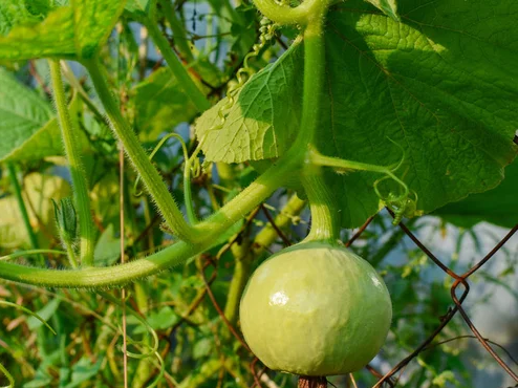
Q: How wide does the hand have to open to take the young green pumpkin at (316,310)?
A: 8.2 cm.
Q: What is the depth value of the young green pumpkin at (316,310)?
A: 54.9 cm.
